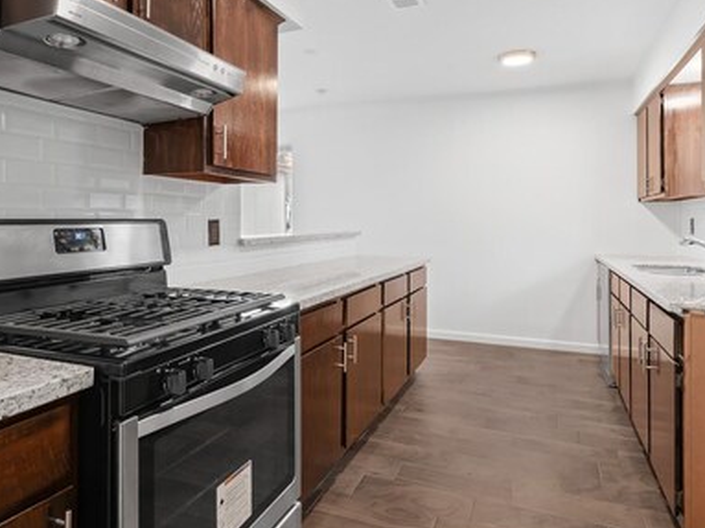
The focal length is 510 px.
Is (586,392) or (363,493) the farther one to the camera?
(586,392)

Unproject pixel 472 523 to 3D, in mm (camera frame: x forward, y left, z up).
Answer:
(2094, -473, -1022)

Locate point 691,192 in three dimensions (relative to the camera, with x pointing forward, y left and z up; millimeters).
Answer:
(2942, -1952, 424)

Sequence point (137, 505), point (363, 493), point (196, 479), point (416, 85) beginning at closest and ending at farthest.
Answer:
point (137, 505) < point (196, 479) < point (363, 493) < point (416, 85)

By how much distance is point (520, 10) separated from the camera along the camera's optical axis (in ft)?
9.77

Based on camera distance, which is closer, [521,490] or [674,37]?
[521,490]

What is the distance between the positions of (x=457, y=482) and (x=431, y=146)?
354 cm

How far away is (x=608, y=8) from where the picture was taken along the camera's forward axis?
2951 millimetres

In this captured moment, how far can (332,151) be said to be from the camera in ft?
18.3

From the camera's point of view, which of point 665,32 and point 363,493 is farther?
point 665,32

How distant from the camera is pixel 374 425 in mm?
3022

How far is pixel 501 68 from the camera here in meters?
4.12

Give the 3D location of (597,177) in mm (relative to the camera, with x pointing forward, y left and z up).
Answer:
(4602, -2217, 799)

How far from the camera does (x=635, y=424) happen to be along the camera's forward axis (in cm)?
273

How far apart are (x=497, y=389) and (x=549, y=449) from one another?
0.96 metres

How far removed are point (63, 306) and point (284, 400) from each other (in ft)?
2.37

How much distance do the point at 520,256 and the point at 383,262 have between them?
1945 mm

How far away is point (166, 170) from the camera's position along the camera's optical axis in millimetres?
1947

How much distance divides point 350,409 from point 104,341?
149 cm

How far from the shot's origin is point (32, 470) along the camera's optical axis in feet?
2.99

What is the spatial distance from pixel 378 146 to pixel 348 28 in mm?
2152

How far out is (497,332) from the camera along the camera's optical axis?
4991mm

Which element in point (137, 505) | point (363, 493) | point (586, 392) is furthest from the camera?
point (586, 392)
